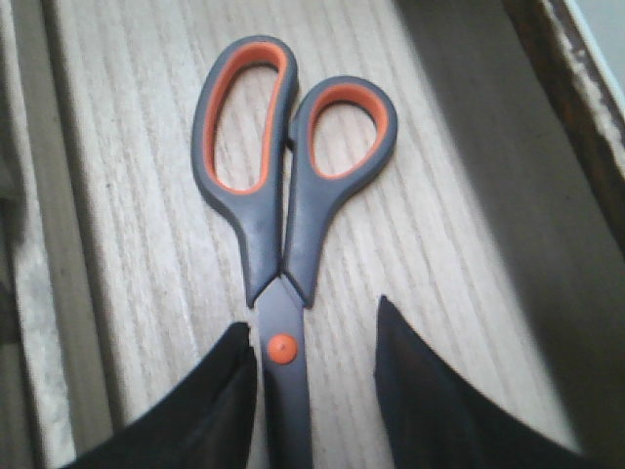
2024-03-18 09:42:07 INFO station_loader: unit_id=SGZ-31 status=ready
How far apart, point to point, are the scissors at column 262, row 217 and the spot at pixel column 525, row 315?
0.112 m
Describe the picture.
A pair of dark grey and orange scissors lies on a pale wood-grain surface, with two dark gripper fingers at the bottom of the view.
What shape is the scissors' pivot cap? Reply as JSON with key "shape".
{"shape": "round"}
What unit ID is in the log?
The unit ID in the log is SGZ-31.
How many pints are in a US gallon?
8 US pints
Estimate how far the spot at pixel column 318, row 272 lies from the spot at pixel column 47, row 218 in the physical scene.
0.091 m
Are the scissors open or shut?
Shut
